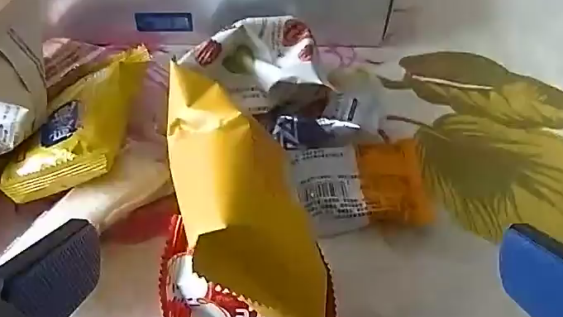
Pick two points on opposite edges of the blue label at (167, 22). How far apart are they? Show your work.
Physical size ~ 3.3 cm
Edges: (135, 22), (192, 22)
Size in the image = 192 - 135 = 57 px
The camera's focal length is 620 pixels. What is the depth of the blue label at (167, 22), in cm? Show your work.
Distance = focal length * physical size / size in the image = 620 * 3.3 / 57 = 35.9 cm
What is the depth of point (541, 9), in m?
0.399
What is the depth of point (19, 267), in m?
0.094
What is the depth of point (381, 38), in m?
0.358
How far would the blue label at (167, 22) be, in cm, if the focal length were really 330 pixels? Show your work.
Distance = focal length * physical size / size in the image = 330 * 3.3 / 57 = 19.1 cm
